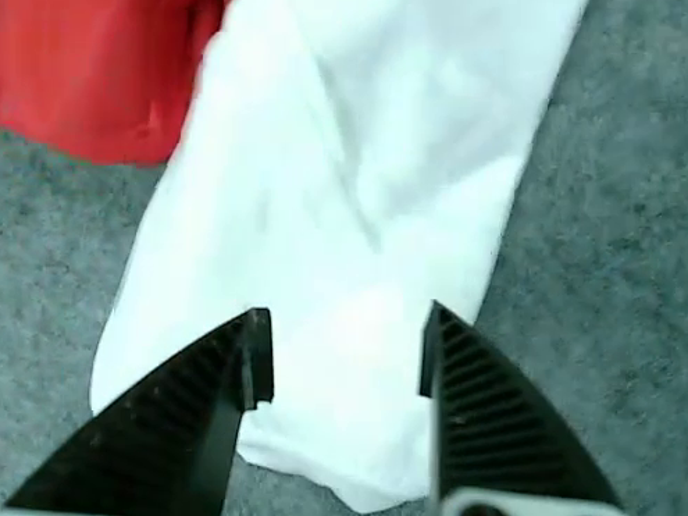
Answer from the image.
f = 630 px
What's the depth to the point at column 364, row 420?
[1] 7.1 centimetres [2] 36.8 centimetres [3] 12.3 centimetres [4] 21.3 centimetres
4
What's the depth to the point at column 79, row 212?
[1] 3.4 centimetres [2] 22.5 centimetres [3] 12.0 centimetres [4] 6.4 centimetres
2
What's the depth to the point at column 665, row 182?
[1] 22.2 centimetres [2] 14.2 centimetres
1
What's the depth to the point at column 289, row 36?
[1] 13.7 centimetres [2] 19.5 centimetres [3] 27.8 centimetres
2
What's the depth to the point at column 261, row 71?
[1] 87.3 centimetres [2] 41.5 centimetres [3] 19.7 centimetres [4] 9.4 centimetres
3
